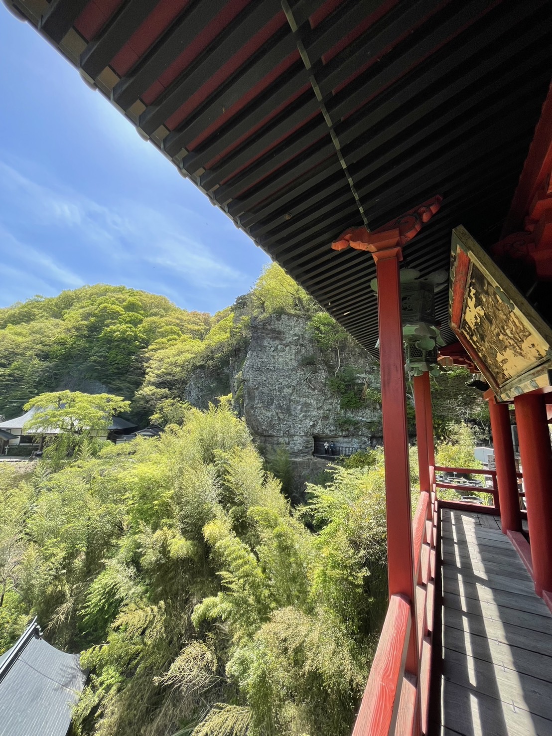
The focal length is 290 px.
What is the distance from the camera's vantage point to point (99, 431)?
12.4 meters

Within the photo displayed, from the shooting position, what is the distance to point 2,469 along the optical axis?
1152 centimetres

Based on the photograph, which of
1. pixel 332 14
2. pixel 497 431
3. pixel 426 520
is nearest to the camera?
pixel 332 14

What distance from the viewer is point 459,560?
246 centimetres

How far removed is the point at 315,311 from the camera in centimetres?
1286

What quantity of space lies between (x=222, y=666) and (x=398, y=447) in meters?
5.57

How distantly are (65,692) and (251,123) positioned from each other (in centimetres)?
955

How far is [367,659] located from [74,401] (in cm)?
1304

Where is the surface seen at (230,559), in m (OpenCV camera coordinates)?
(-0.69, 2.91, 4.35)

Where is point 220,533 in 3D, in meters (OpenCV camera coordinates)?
(-0.97, 2.91, 5.02)

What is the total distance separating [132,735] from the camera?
4.40 m

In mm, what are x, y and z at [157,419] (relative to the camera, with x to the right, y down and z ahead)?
(-6099, 2634, 14672)

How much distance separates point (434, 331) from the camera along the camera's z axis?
193 cm

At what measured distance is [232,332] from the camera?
14906mm

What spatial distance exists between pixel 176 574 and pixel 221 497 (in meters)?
1.64

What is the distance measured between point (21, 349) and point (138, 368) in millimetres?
9080

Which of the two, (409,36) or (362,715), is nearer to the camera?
(362,715)

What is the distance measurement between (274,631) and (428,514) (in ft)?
6.59

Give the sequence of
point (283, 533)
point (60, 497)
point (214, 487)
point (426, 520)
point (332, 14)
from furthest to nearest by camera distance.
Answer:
point (60, 497)
point (214, 487)
point (283, 533)
point (426, 520)
point (332, 14)

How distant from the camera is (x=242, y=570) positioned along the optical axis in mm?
4035

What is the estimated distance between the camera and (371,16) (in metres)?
0.79

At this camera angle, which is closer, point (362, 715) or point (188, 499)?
point (362, 715)

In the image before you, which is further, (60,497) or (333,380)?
(333,380)
